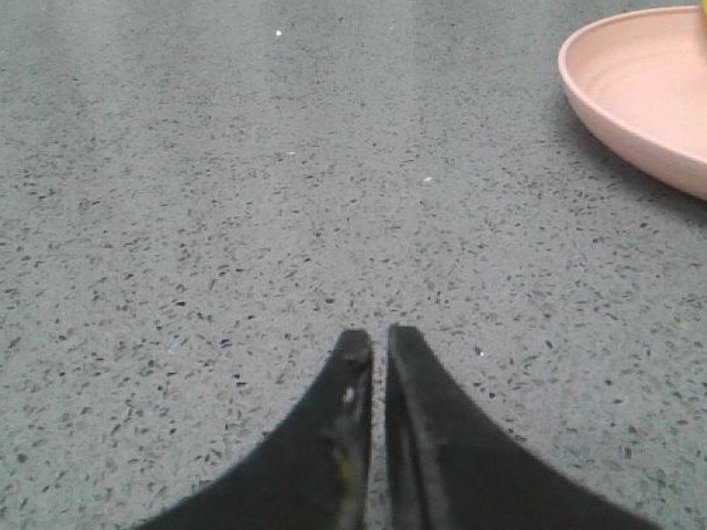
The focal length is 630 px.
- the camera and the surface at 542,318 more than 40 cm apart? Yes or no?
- no
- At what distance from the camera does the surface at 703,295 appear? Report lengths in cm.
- Estimated at 19.8 cm.
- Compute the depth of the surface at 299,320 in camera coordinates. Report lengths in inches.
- Roughly 7.7 in.
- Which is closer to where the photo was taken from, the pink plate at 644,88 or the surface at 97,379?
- I'd say the surface at 97,379.
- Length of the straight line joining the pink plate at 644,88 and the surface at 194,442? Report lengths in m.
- approx 0.272 m
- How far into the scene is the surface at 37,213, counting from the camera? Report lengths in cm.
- I'd say 24.5 cm.
